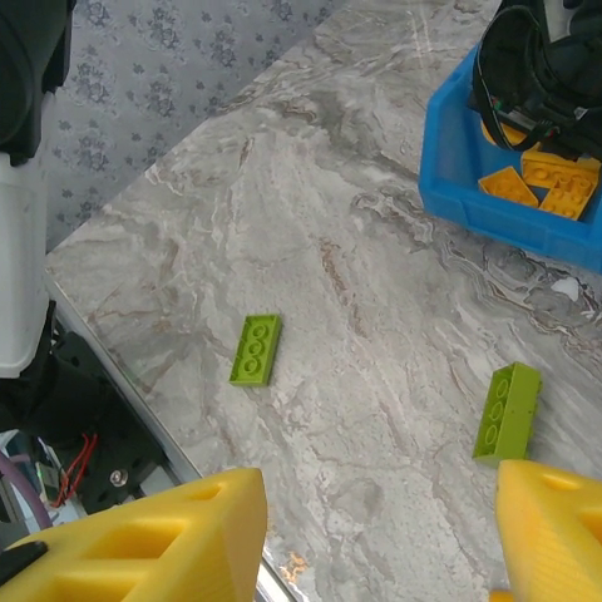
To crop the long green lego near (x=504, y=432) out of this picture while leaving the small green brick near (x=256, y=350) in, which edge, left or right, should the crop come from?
Right
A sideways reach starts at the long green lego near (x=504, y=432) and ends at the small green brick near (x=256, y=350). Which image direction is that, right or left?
Left
